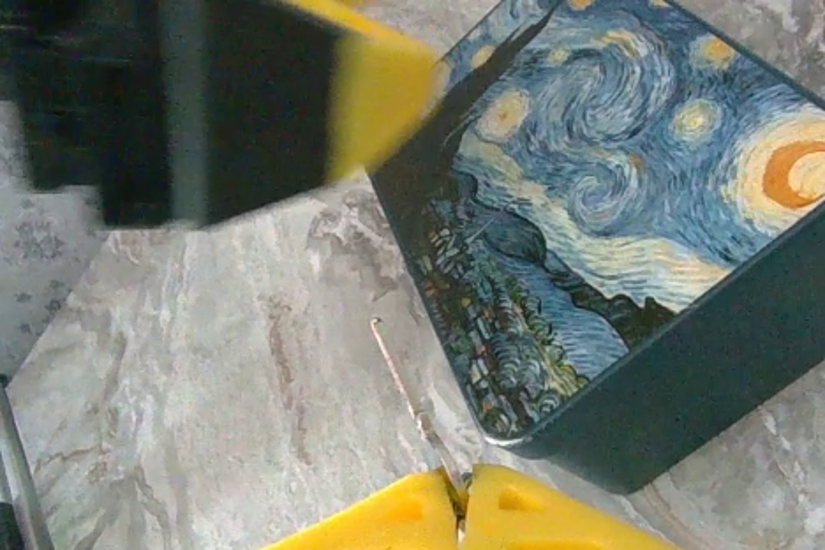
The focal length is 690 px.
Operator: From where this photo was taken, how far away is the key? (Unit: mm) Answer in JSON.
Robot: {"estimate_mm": 321}
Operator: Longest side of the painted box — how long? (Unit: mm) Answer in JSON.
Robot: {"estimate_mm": 182}
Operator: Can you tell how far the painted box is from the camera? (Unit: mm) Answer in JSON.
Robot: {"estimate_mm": 197}
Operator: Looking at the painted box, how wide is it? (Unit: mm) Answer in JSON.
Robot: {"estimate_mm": 128}
